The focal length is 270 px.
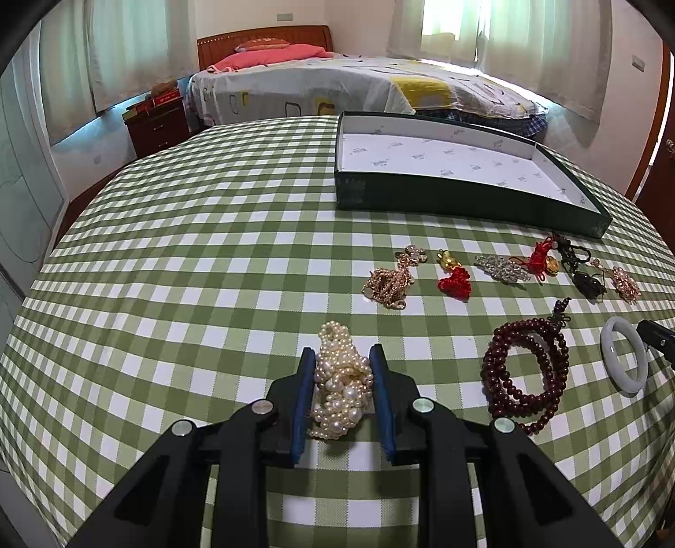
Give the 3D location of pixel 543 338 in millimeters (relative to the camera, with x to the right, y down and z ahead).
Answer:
(132, 40, 133)

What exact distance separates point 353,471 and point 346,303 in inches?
3.69

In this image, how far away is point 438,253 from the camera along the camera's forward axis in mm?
187

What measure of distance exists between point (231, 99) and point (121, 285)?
1317mm

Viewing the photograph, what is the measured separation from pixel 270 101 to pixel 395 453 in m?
1.072

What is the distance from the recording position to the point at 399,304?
157 millimetres

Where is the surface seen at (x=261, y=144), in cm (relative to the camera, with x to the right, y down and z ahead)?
(-10.7, -18.4, 34.1)

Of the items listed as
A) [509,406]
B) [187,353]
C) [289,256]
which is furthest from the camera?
[289,256]

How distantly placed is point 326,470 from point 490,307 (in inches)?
5.33

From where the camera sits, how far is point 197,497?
0.146ft

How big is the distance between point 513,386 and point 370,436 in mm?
80

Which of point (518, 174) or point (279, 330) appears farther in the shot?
point (518, 174)

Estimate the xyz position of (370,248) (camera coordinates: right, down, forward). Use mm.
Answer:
(23, -18, 190)

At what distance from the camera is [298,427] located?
68mm

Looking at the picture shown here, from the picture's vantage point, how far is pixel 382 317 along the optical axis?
0.151 m

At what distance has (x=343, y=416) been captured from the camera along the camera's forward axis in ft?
0.332

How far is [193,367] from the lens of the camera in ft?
0.423

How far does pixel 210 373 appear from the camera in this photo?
12.7cm

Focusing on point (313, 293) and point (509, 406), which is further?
point (313, 293)

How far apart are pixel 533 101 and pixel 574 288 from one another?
1.724 m

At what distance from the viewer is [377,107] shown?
1.750 feet

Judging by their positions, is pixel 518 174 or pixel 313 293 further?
pixel 518 174

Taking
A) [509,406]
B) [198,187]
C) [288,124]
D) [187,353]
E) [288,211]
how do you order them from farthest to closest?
[288,124] > [198,187] > [288,211] > [187,353] > [509,406]
